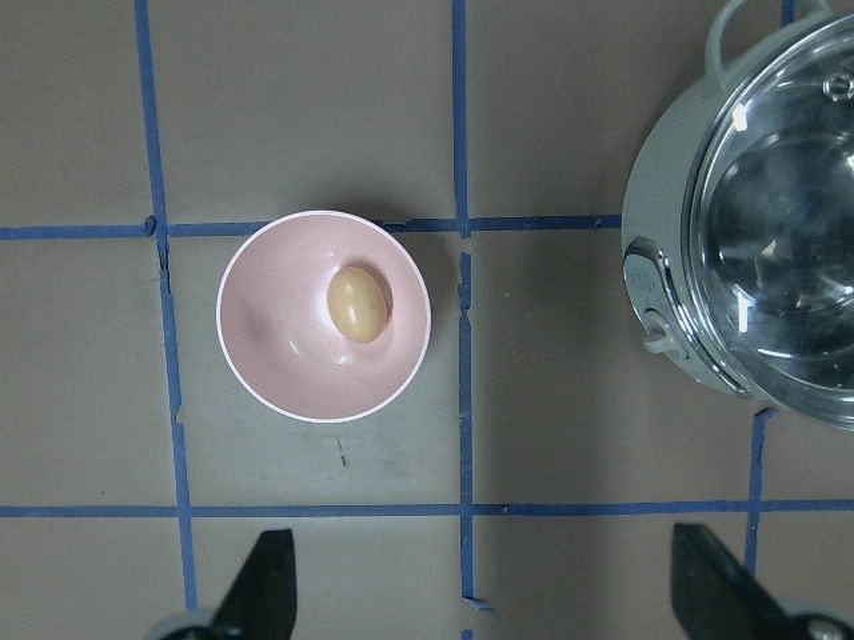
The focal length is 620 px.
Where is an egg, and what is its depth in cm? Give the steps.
Location: (358, 303)
Opposite edges: (332, 280), (382, 330)
Size in the image = sqrt((382 - 332)^2 + (330 - 280)^2) = 71 px
Real size: about 5.3 cm
Depth = focal length * real size / size in the image = 620 * 5.3 / 71 = 46.3 cm
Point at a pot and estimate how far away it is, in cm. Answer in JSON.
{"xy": [654, 267], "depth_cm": 38.5}
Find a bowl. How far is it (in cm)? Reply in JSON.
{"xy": [280, 347], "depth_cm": 48.4}
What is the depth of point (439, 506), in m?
0.518
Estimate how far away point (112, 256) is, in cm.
49.3
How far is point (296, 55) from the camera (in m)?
0.466
